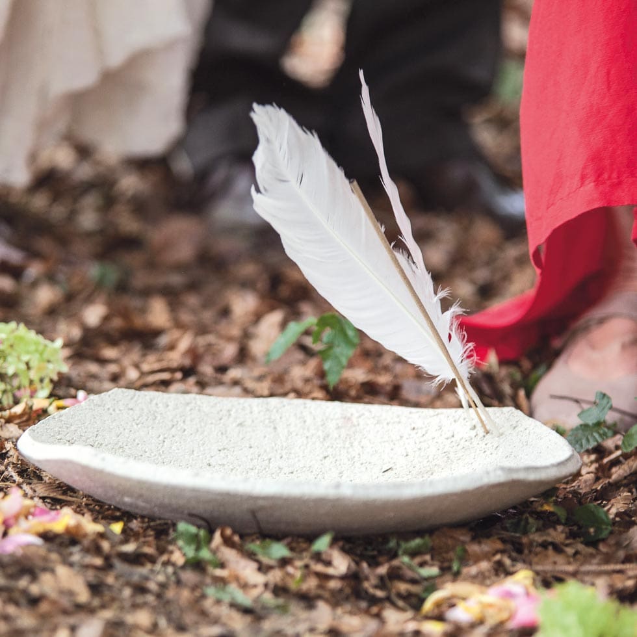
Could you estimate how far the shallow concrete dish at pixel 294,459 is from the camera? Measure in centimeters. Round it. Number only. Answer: 80
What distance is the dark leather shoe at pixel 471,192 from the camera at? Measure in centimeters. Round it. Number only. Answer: 161
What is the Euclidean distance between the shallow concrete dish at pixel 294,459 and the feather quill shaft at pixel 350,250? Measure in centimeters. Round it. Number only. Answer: 14
